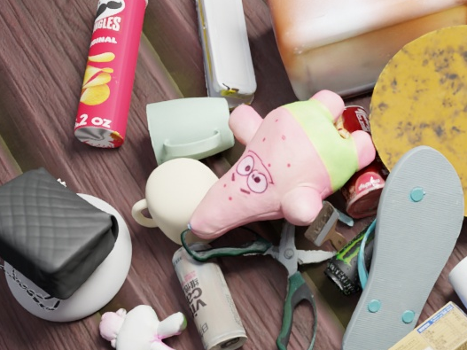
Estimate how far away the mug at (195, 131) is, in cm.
104.8
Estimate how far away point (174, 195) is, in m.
0.976
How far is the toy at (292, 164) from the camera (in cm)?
94.8
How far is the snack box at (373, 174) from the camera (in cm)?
100.0
